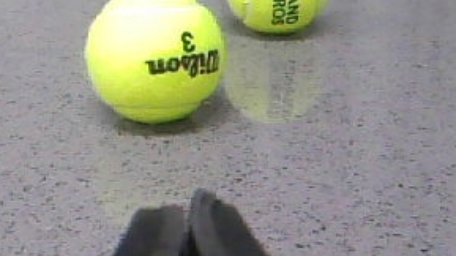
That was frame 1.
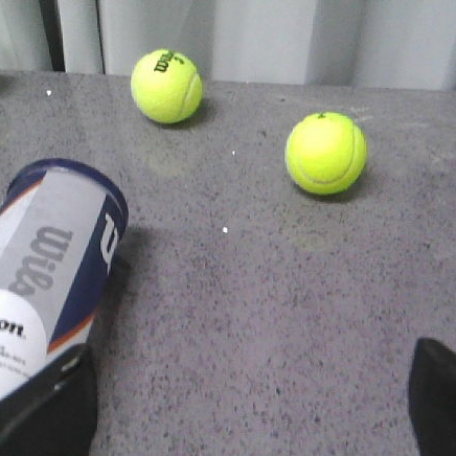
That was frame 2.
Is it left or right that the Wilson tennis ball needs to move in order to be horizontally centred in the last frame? left
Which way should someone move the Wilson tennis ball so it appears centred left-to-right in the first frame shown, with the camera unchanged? right
